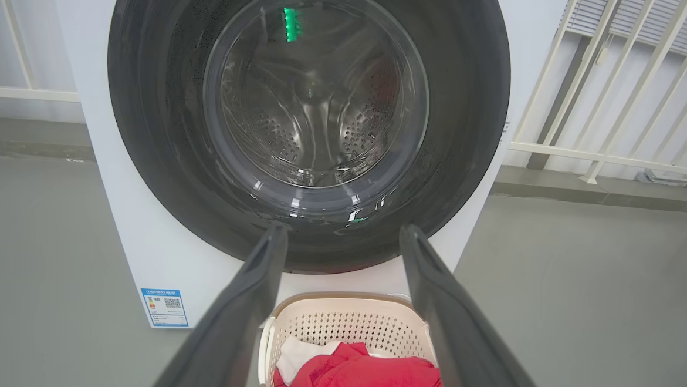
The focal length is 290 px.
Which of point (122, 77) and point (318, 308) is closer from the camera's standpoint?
point (122, 77)

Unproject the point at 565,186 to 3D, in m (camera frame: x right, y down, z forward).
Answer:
(1.164, -0.038, 1.471)

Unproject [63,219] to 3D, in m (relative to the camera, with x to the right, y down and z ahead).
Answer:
(-0.747, 0.069, 0.727)

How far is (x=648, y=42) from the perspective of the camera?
1211 millimetres

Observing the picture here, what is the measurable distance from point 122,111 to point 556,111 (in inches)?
64.86

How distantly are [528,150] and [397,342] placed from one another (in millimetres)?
1280

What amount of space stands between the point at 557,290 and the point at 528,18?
955 mm

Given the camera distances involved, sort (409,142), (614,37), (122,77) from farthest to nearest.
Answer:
(614,37), (409,142), (122,77)

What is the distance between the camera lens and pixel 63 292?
0.558 meters

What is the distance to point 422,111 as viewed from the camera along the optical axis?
41.2 cm

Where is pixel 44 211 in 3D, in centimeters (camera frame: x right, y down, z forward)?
(-81.4, 4.6, 73.7)

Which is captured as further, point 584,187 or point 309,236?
point 584,187

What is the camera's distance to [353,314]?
0.546 m

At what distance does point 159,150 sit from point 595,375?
1.054 m

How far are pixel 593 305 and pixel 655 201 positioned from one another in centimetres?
112.5

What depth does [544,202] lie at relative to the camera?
1527 mm

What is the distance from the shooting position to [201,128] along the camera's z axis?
0.391 metres

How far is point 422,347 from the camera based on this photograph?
0.536 meters

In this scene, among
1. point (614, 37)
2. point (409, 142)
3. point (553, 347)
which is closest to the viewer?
point (409, 142)

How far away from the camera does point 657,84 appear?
1.299 m

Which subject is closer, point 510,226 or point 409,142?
point 409,142

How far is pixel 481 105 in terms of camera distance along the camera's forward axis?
378mm

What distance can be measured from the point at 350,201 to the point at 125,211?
347 millimetres
